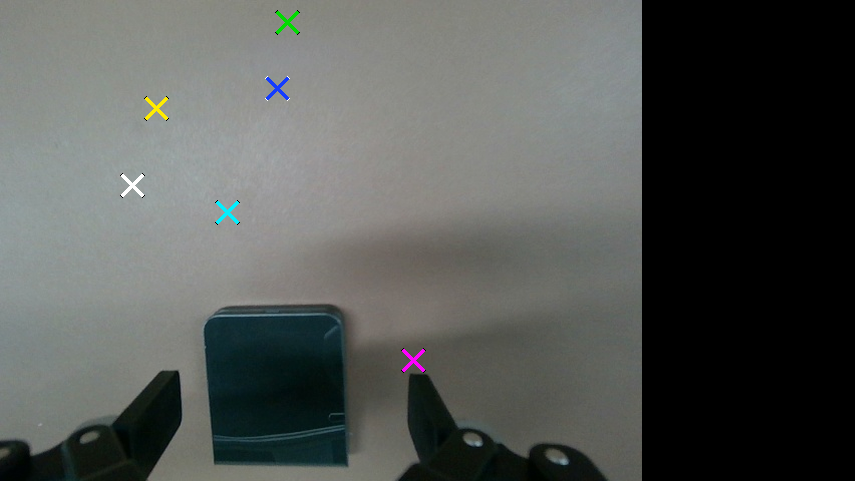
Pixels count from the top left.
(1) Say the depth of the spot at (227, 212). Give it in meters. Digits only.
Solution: 0.211
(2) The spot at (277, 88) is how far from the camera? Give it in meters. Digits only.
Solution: 0.203
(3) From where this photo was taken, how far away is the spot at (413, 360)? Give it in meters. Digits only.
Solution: 0.209
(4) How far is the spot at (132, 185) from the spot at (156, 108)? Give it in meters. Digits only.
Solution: 0.044
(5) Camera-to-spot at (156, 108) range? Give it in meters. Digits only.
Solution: 0.209
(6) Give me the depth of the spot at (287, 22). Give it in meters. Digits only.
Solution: 0.200
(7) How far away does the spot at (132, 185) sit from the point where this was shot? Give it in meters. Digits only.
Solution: 0.214
